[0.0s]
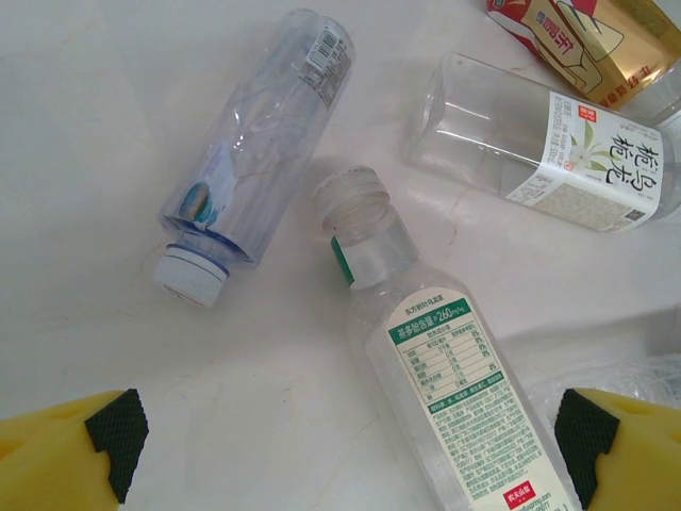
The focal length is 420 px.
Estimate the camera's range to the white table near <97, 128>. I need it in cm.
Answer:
25.3
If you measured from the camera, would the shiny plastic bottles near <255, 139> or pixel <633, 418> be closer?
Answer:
pixel <633, 418>
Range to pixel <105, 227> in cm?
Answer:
23.4
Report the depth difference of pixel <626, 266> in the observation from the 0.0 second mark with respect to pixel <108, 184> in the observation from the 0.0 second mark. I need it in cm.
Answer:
4.3
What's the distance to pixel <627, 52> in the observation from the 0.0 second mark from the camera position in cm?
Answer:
28.1
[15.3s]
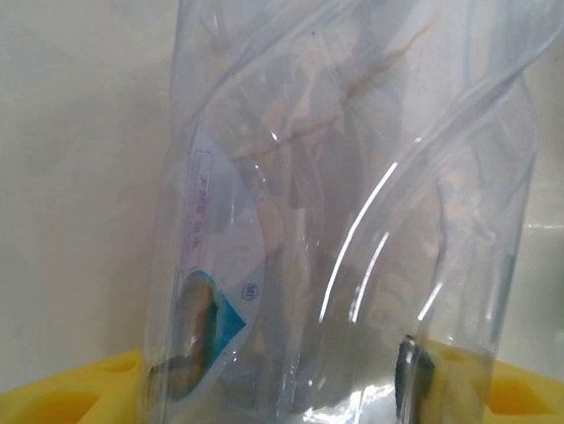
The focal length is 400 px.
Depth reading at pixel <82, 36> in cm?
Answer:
8.5
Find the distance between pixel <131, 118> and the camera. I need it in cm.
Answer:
8.8
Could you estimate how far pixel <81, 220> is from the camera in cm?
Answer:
9.0
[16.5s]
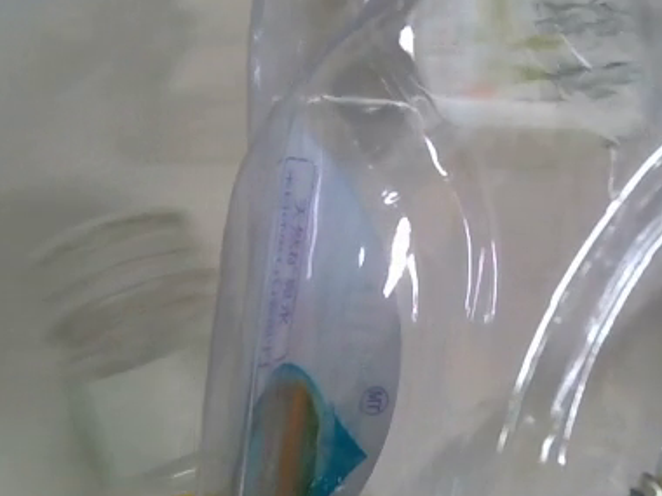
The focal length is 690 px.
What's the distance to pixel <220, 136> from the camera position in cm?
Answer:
22.1
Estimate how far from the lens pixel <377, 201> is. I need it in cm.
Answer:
22.6
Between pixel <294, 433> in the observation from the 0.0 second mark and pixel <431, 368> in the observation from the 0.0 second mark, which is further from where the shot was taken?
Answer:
pixel <294, 433> in the observation from the 0.0 second mark
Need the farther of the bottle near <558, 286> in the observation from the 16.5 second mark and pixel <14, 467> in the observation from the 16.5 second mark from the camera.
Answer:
bottle near <558, 286> in the observation from the 16.5 second mark
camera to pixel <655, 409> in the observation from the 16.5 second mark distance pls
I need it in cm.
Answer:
23.0
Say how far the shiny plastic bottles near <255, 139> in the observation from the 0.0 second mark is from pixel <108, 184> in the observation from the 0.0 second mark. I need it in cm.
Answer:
9.8
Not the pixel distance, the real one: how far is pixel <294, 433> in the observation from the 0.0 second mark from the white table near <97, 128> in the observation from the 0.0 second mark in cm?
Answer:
21.3
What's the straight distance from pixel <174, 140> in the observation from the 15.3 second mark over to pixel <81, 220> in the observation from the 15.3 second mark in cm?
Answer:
2.8
